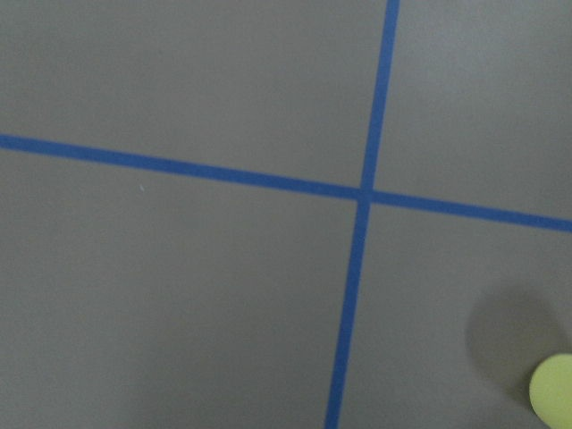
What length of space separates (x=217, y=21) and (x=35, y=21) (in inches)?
4.86

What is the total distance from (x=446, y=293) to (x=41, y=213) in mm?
295

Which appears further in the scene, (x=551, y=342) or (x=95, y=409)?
(x=551, y=342)

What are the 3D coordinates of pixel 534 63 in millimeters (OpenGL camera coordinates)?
(197, 122, -329)

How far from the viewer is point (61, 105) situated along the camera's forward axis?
0.28 meters

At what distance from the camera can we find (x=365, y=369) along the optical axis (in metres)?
0.31

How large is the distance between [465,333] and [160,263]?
0.764ft

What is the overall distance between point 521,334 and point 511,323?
0.041 ft

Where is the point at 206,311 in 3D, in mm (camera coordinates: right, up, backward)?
(-57, -67, -293)

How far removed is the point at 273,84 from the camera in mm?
302

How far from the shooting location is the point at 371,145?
1.020ft

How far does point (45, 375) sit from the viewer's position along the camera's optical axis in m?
0.28

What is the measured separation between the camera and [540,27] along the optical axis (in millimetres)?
331

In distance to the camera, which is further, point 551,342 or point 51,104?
point 551,342

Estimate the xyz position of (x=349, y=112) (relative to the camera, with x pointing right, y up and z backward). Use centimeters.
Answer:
(4.7, 7.8, -30.9)

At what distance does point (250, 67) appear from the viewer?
0.30m

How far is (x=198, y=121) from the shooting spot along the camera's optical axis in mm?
295

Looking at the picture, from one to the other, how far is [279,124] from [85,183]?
141 mm

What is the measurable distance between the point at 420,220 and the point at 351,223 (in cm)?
5.3

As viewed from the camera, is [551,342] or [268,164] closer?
[268,164]

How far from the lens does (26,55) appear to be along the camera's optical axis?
0.28 meters
